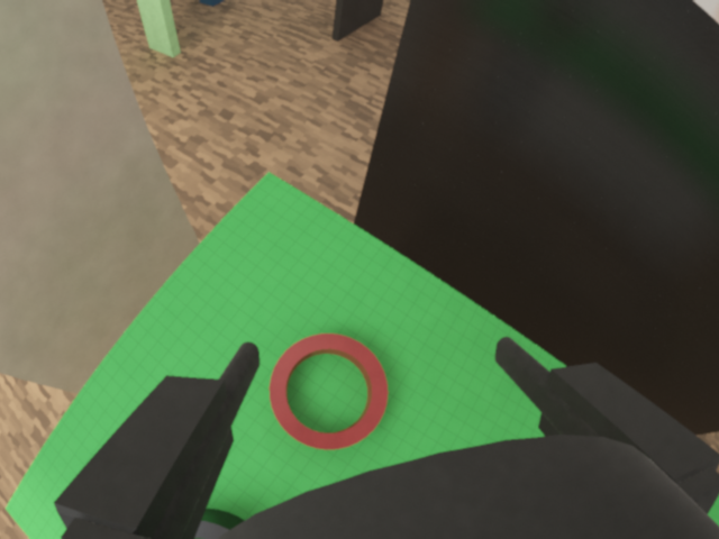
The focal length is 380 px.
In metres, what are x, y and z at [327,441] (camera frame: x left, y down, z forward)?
(0.027, 0.147, 0.297)

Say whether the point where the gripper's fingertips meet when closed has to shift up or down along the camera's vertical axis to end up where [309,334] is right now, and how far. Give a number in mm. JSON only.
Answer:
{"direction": "down", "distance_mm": 31}

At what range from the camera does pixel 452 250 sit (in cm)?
93.9

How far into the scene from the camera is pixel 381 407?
315 millimetres

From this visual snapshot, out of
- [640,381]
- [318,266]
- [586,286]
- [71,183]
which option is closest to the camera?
[318,266]

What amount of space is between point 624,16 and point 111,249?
94.4 centimetres

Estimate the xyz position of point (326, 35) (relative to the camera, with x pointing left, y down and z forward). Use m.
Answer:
(0.175, -1.308, 1.808)

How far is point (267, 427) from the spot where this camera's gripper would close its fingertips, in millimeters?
231

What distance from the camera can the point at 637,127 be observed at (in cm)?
42.0

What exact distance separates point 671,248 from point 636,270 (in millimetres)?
99

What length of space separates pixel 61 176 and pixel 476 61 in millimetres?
674

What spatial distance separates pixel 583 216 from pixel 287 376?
596 mm

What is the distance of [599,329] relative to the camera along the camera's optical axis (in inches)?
31.87

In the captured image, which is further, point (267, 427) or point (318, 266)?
point (318, 266)

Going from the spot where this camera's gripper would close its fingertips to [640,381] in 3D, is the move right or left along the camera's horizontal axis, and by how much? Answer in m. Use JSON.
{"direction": "right", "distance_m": 0.810}

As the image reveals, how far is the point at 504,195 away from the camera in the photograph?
69.6cm

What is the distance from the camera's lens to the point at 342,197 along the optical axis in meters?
1.37

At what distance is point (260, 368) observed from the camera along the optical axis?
33.6 centimetres

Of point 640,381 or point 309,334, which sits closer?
point 309,334

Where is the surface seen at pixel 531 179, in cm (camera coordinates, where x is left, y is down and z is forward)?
(-31.6, -16.5, 62.4)

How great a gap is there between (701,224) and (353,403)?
62.5 centimetres

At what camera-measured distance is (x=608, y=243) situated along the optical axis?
61.4 cm

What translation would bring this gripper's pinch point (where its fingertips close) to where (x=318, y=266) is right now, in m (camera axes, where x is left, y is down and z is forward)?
(0.051, -0.035, 0.251)

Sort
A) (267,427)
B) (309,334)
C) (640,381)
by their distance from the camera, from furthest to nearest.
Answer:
(640,381) → (309,334) → (267,427)

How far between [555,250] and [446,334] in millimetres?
484

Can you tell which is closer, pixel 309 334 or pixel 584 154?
pixel 309 334

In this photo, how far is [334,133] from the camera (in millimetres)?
1494
